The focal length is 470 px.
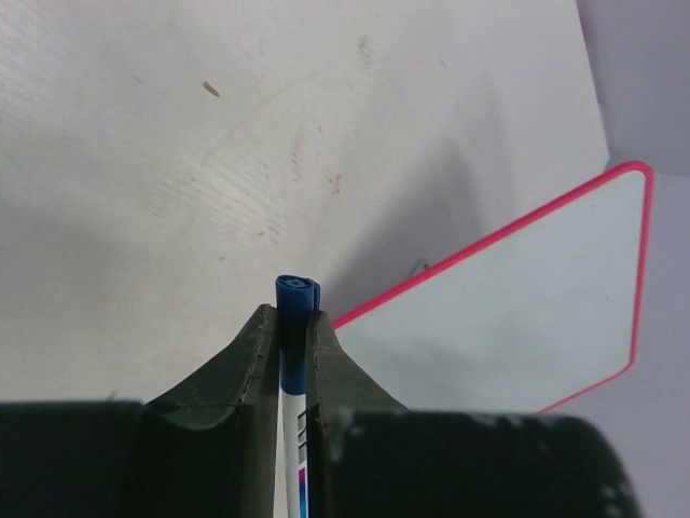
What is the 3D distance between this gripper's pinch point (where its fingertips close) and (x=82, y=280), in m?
0.15

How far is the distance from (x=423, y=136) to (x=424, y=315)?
0.524 feet

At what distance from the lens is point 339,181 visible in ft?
1.18

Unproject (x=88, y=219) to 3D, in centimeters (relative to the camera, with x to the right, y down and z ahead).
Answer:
(-13.3, -2.0, 23.2)

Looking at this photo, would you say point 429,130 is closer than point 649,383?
Yes

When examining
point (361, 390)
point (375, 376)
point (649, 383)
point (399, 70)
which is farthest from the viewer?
point (649, 383)

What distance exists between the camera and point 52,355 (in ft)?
0.78

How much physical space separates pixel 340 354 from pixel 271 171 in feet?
0.74

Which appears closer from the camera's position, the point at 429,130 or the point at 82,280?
the point at 82,280

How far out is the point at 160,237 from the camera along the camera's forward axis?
0.26m

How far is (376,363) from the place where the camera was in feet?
1.33

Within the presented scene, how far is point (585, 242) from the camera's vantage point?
38.2cm

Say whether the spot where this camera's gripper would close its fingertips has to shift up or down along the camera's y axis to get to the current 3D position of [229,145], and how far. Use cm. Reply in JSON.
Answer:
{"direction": "up", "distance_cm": 8.8}

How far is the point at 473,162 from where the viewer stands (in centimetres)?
50.1

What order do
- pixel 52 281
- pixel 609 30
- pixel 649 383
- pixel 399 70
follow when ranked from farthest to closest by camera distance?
pixel 649 383
pixel 609 30
pixel 399 70
pixel 52 281

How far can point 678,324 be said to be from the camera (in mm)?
755

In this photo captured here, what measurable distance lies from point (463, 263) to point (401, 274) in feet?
0.40

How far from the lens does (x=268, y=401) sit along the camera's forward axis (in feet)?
0.31

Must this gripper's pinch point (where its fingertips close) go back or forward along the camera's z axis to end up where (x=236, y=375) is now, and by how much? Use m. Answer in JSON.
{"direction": "back", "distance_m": 0.061}

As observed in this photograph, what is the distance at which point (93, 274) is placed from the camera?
0.793 feet

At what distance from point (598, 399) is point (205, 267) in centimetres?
72.8

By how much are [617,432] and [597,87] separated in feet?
1.71

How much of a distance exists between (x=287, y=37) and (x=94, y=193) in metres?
0.15

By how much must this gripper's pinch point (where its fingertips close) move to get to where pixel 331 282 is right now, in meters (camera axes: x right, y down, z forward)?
(0.004, 0.001, 0.243)

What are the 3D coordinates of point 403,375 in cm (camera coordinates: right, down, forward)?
(5.3, 10.6, 43.1)

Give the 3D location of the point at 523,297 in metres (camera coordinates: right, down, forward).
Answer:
(0.150, 0.033, 0.407)

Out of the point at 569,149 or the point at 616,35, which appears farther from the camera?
the point at 569,149
